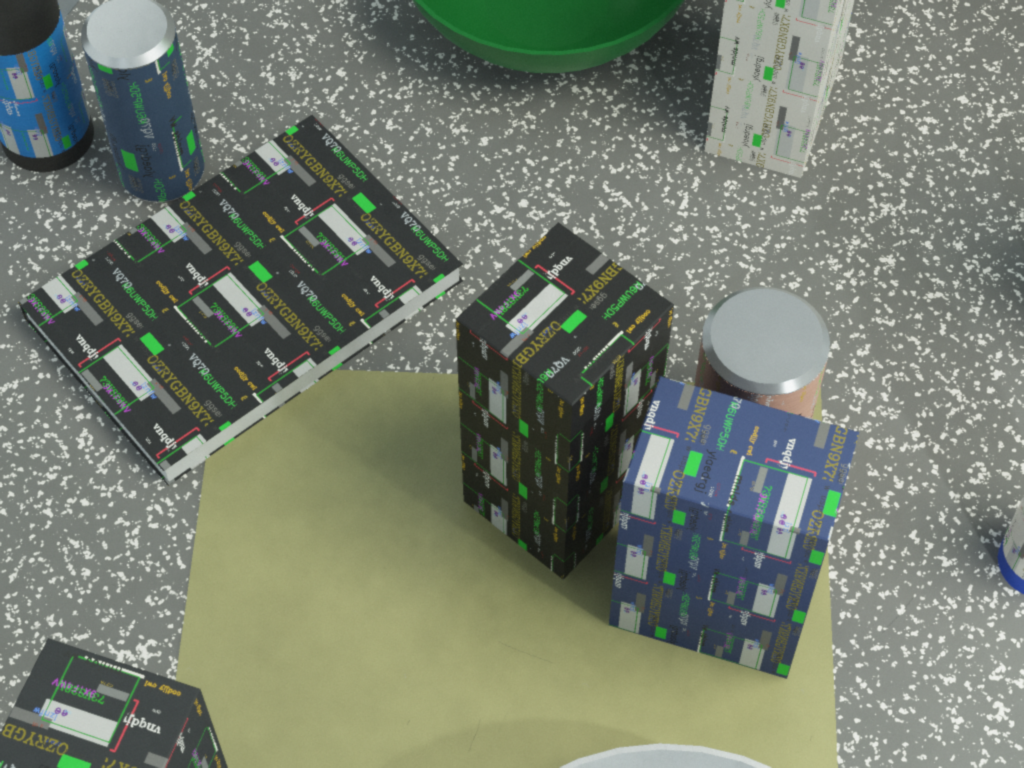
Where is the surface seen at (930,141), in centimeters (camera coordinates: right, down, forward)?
(26.2, -15.2, 124.7)

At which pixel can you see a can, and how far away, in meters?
[144, 98], 1.134 meters

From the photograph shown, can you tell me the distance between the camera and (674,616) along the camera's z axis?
104.0 cm

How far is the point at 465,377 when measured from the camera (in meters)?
0.993

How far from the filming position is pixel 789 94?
117.1 centimetres

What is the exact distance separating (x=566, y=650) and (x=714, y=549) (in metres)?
0.142

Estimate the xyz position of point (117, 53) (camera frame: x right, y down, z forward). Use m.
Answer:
(-0.220, -0.184, 1.110)

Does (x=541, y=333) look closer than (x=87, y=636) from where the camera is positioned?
Yes

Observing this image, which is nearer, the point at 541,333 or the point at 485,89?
the point at 541,333

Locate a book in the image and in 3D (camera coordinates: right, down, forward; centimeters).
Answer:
(240, 296), at (-15.9, -5.1, 116.5)

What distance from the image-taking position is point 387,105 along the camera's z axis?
49.67 inches

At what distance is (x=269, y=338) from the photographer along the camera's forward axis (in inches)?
45.29

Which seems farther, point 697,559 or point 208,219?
point 208,219

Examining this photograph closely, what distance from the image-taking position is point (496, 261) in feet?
3.937

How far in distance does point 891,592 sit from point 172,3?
603 millimetres

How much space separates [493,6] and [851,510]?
1.375 feet

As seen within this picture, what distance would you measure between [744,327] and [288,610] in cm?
29.0

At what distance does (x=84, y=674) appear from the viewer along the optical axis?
85.8 centimetres

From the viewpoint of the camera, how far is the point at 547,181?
1.231 metres
